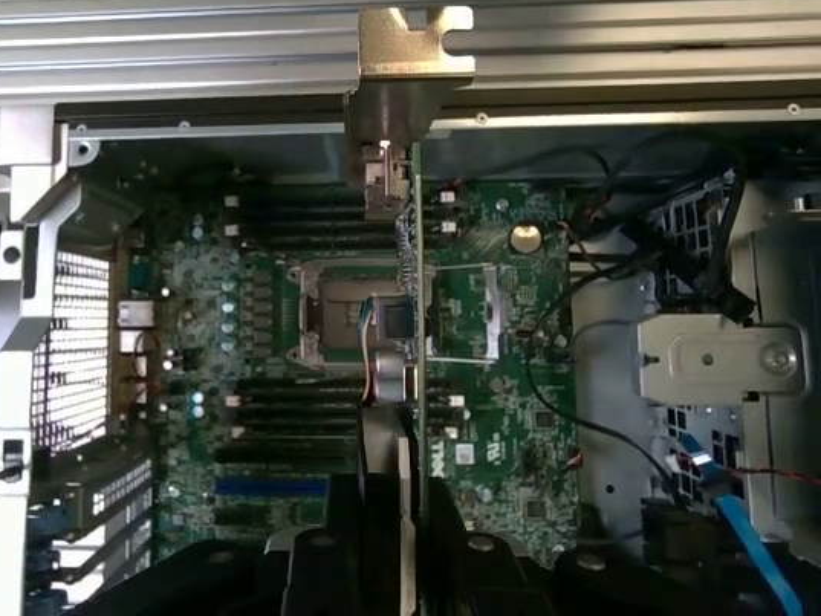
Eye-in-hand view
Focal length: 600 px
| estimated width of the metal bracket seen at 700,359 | 2in |
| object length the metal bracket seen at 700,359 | 3in |
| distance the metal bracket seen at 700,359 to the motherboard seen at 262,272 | 11in |
